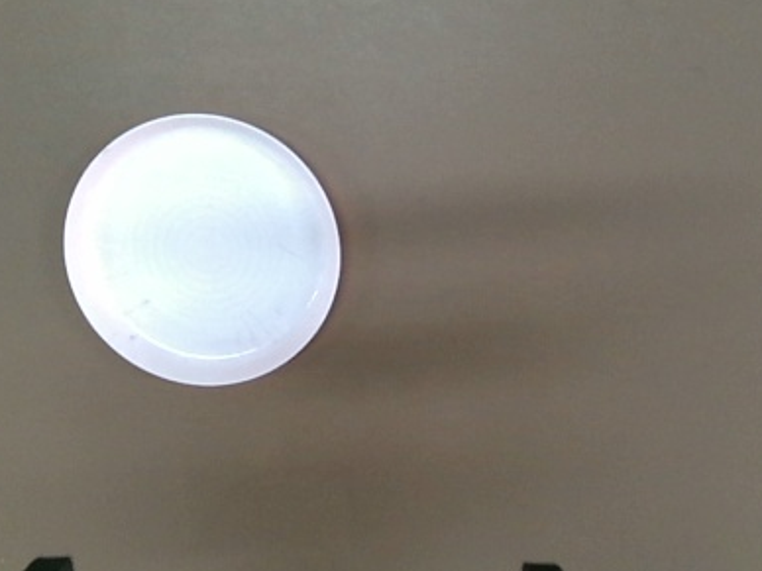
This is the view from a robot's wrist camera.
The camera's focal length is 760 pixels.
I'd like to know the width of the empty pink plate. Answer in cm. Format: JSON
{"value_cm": 18.5}
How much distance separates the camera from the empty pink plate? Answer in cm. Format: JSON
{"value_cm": 52.3}
